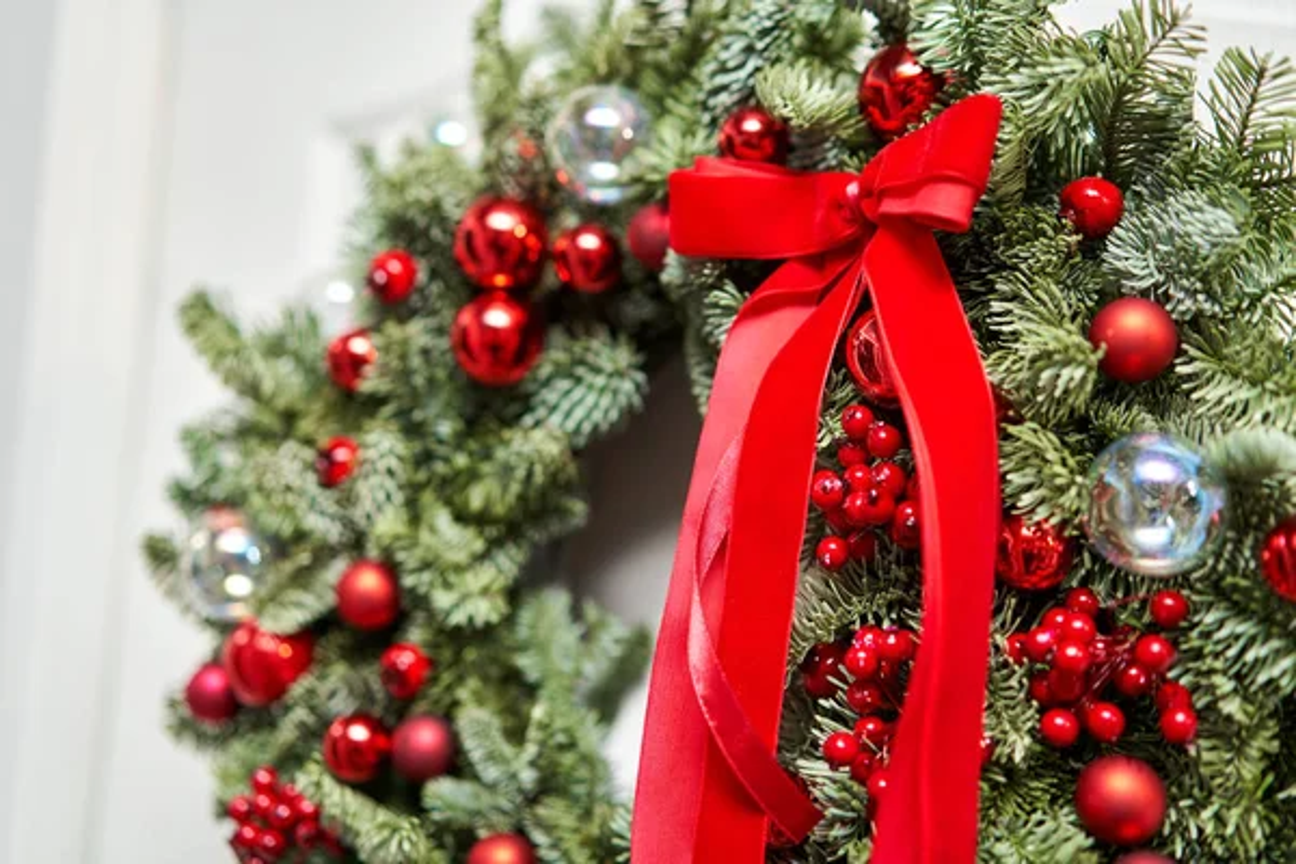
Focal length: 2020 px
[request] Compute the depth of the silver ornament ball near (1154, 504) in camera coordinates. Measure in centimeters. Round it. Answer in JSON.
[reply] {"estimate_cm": 78}
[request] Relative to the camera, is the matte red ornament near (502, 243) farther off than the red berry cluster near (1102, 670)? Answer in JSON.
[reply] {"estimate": true}
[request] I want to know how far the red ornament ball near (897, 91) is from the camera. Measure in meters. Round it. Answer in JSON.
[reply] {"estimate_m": 0.91}
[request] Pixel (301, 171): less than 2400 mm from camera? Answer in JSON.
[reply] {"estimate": true}
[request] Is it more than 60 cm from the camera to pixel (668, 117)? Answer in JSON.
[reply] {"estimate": true}
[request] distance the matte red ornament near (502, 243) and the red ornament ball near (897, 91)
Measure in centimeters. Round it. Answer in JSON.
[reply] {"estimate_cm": 26}
